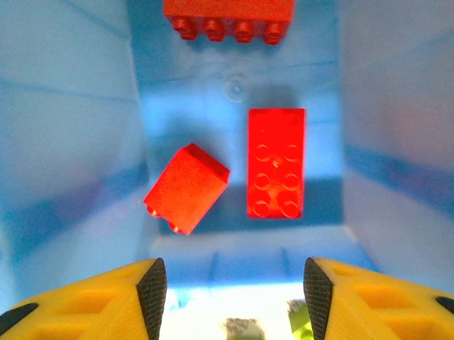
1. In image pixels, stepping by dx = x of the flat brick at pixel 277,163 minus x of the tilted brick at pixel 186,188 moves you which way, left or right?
Right
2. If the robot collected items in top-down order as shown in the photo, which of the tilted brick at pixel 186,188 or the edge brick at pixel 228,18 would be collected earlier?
The edge brick
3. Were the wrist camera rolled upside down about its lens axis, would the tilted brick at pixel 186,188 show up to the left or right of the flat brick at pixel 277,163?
Right
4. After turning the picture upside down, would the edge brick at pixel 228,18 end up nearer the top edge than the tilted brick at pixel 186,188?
No
